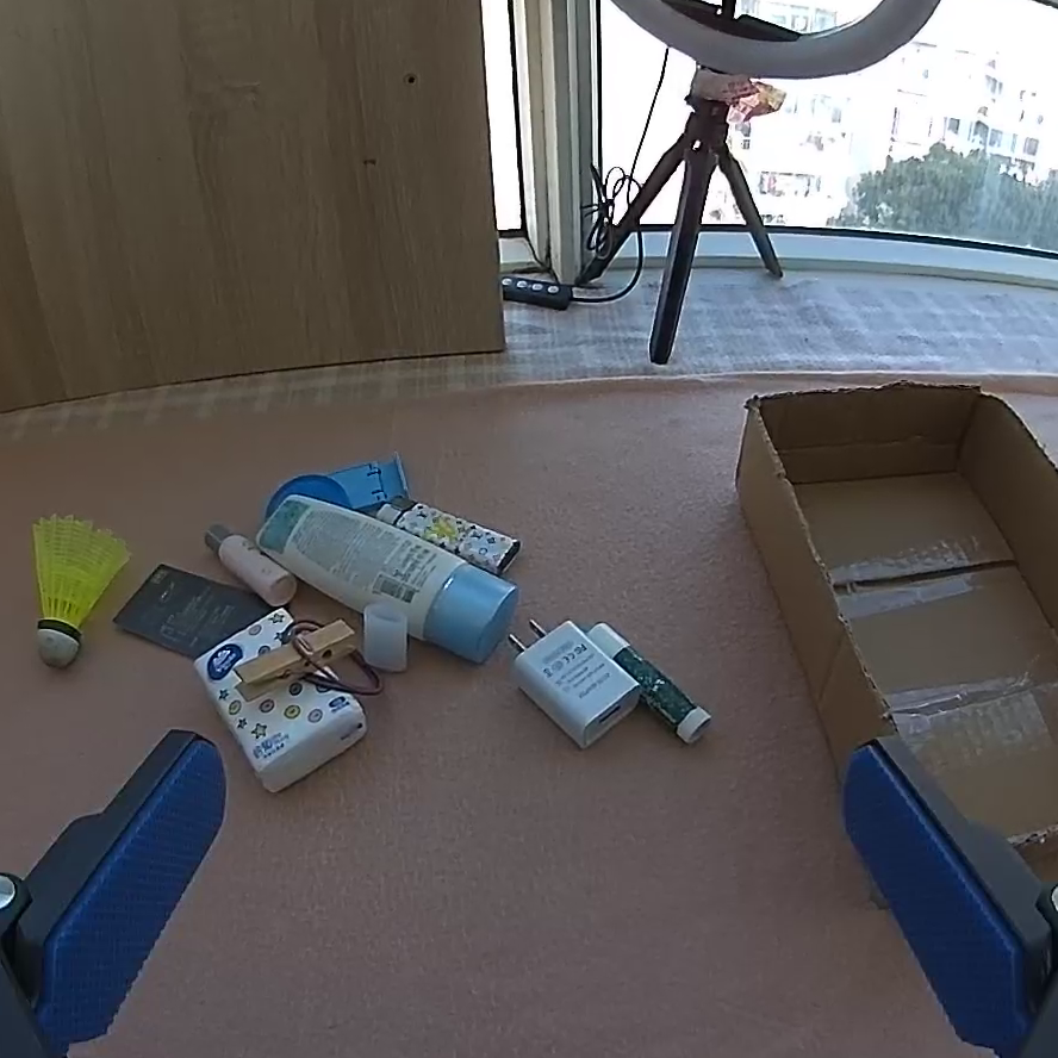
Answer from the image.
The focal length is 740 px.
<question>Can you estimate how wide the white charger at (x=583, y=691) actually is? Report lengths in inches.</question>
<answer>about 2.0 inches</answer>
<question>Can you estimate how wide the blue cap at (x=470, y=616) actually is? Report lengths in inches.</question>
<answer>about 1.4 inches</answer>
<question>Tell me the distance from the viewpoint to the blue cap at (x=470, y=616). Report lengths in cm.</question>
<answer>about 33.9 centimeters</answer>
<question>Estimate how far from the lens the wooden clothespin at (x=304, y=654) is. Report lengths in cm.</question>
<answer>about 30.7 centimeters</answer>
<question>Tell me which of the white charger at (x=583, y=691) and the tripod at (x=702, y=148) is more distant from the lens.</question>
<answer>the tripod</answer>
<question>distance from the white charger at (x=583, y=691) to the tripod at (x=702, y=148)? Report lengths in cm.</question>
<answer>about 39.7 centimeters</answer>
